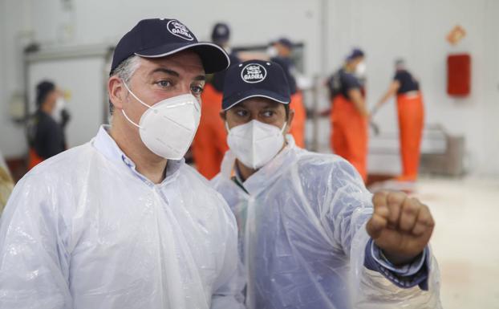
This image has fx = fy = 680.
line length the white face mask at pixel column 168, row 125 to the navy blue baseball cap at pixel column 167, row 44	0.2 m.
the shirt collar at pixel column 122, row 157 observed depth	1.5 m.
